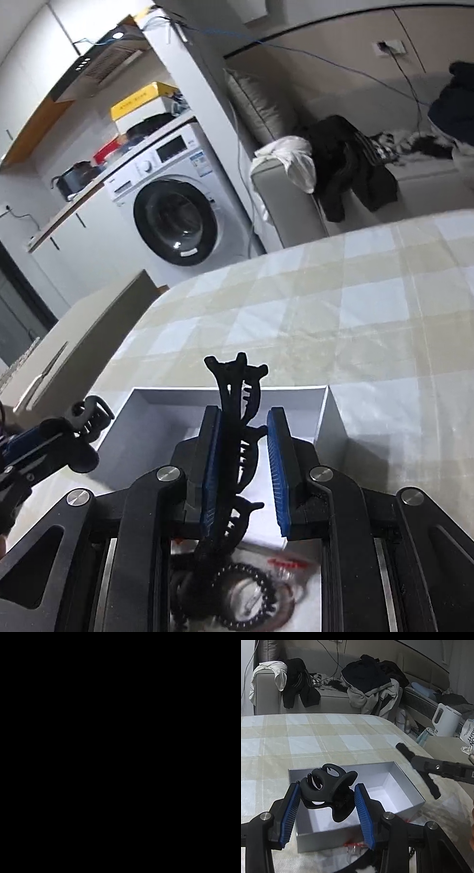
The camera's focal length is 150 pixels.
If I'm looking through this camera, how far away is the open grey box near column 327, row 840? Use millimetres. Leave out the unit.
153
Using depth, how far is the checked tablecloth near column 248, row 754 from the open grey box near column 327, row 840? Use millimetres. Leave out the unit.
255
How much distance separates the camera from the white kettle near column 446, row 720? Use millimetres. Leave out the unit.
873
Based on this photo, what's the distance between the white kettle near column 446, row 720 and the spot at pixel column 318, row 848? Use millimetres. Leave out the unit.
1027
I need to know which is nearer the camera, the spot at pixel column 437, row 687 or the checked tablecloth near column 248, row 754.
checked tablecloth near column 248, row 754
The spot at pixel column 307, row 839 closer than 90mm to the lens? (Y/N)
N
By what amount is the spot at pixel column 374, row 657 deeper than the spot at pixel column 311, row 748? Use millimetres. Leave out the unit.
1439
